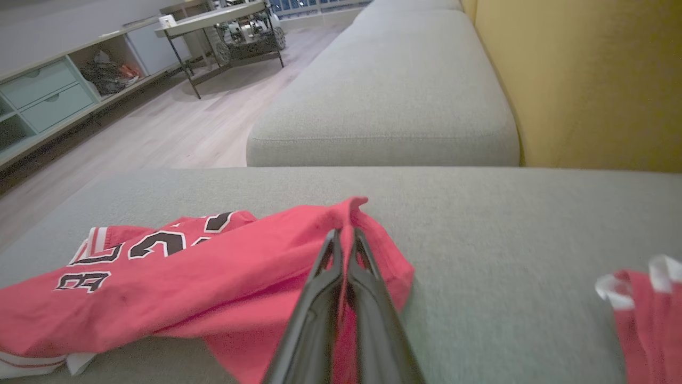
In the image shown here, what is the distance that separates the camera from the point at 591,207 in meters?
0.240

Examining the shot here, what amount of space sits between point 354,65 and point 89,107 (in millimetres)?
1966

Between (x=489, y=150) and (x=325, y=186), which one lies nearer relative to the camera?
(x=325, y=186)

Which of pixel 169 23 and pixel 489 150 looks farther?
pixel 169 23

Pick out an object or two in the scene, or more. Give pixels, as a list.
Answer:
- pale green drawer cabinet (47,96)

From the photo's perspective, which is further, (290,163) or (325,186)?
(290,163)

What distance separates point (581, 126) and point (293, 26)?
134.09 inches

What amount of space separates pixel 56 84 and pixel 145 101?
59.2 cm

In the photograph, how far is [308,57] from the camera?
6.829ft

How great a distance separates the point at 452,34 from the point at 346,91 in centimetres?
47.9

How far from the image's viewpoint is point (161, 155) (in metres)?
1.294

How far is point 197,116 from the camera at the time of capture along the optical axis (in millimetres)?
1591

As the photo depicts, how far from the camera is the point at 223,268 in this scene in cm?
17.8

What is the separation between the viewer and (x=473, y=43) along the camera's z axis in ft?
2.420

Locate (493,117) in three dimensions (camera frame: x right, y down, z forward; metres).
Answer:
(0.259, -0.126, 0.451)

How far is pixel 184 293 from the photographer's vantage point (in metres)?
0.166

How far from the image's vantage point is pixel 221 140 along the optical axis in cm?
129.0

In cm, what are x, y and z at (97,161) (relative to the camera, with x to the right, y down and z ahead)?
(-134.2, -16.2, 140.1)
